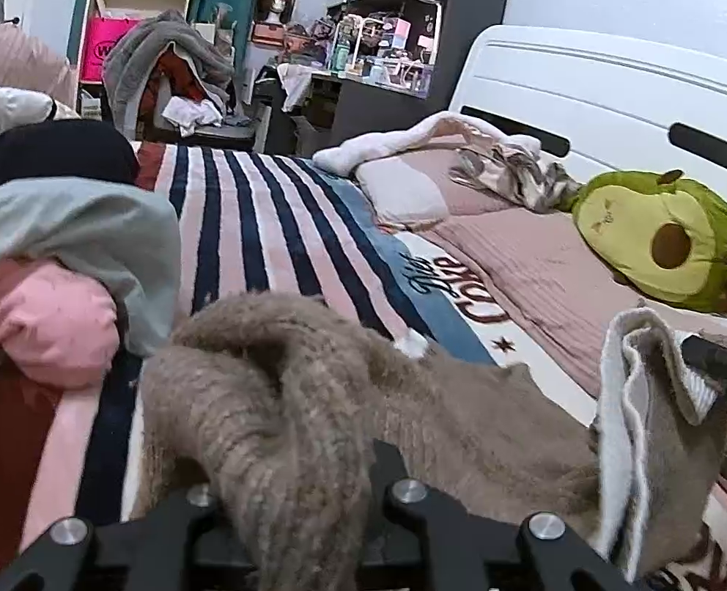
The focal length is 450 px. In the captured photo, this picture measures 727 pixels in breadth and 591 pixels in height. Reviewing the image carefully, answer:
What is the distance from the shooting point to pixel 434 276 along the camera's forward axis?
74.2 centimetres

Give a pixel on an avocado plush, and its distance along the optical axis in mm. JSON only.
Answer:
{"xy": [660, 235], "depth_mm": 669}

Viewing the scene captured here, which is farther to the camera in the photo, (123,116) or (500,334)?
(123,116)

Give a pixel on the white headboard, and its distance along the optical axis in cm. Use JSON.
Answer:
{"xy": [675, 125], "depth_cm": 76.7}

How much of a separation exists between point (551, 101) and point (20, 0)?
3012mm

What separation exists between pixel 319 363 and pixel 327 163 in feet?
3.856

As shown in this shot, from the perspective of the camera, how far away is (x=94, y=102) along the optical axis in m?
1.987

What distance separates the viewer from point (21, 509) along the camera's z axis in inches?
7.81

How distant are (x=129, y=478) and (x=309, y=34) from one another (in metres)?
2.824

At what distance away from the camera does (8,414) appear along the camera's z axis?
257mm

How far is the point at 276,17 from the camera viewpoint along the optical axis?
247.3cm

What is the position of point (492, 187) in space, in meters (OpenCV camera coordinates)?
(0.284, -0.230, 0.930)

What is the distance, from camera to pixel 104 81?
1.551 m

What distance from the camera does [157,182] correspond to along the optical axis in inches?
32.88

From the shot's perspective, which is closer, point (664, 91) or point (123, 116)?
point (664, 91)

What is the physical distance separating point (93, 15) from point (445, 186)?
7.841ft

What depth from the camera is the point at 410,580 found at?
2.72 inches

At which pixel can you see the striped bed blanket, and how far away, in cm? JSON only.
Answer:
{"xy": [257, 228], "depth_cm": 75.1}

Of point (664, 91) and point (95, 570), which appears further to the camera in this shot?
point (664, 91)

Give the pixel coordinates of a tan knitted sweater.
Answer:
(462, 426)

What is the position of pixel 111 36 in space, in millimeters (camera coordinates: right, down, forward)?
(-1336, -1442, 1888)
